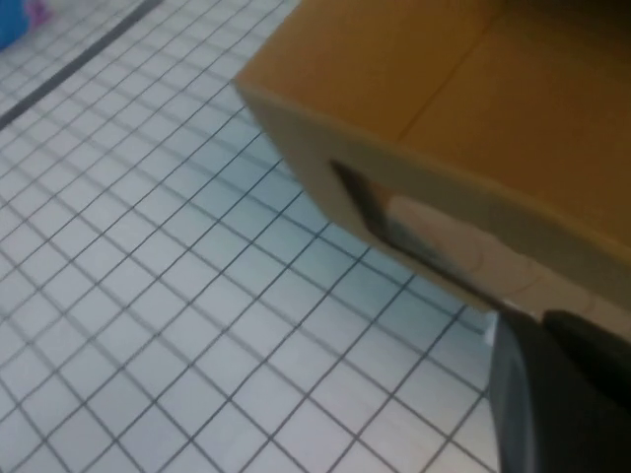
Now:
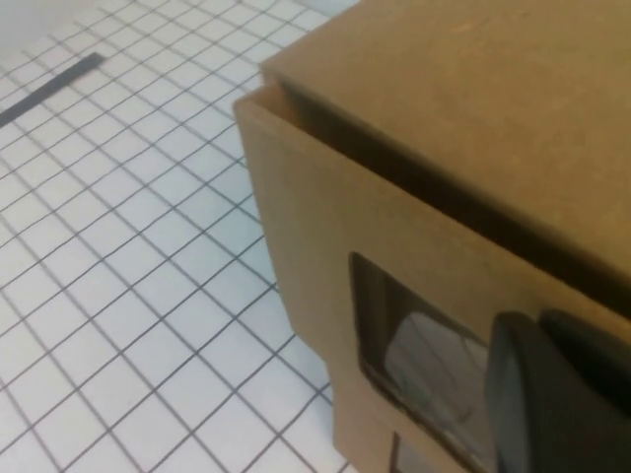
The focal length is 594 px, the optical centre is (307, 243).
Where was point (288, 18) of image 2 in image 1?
out of view
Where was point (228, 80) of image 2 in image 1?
out of view
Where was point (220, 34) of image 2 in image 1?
out of view
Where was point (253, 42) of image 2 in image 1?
out of view
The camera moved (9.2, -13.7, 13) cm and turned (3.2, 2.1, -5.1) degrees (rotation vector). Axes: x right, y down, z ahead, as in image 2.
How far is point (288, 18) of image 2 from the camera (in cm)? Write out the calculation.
Match in image 1: out of view, so can't triangulate
Depth ≈ 76.4 cm
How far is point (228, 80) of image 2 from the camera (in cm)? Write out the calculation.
Match in image 1: out of view, so can't triangulate
Depth ≈ 69.5 cm
